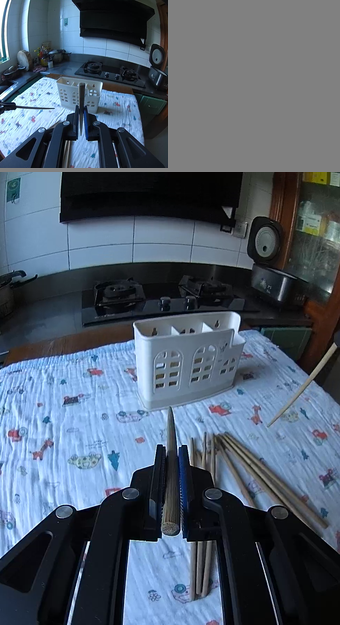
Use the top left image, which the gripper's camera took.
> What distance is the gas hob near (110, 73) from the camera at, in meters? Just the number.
0.831
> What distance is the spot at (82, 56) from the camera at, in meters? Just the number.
1.133
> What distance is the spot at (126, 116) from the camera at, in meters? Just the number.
0.340
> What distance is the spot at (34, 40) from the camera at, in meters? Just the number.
0.878
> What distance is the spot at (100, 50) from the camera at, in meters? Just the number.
1.041
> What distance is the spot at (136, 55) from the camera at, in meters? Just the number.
0.898
